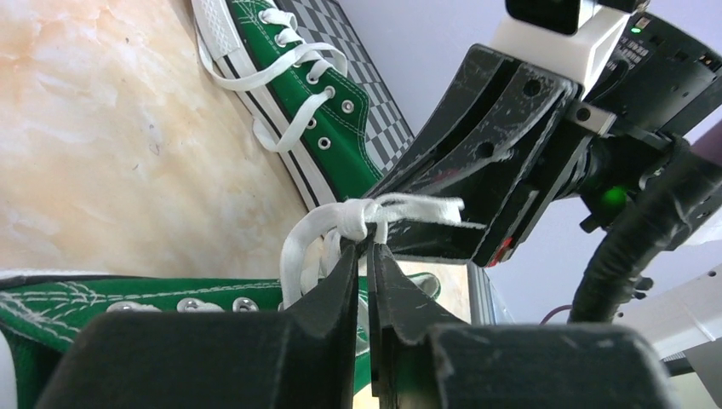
Guess how far the spot at 434,91 is from the lens. Measure in inches. Reply in plain English.
The picture puts the spot at 434,91 at a depth of 26.7 inches.
Which is further off, the spot at 637,183 or the spot at 501,55? Reply in plain English.
Between the spot at 637,183 and the spot at 501,55, the one lying at greater depth is the spot at 637,183.
Work out how far the spot at 100,267 is from the camera's viewpoint. Measure in inches. Reply in plain English.
From the lens, the spot at 100,267 is about 5.5 inches away.
Checking: how far is the spot at 71,118 from my camera right now in inches? Reply in plain English.
The spot at 71,118 is at a depth of 6.1 inches.
Distance between the spot at 501,55 and the spot at 683,262 please
Measure in inches. Reply in plain English.
The distance from the spot at 501,55 to the spot at 683,262 is 30.6 inches.
Give me the depth of the spot at 683,262. Measure in inches. Reply in plain English.
The estimated depth of the spot at 683,262 from the camera is 27.6 inches.
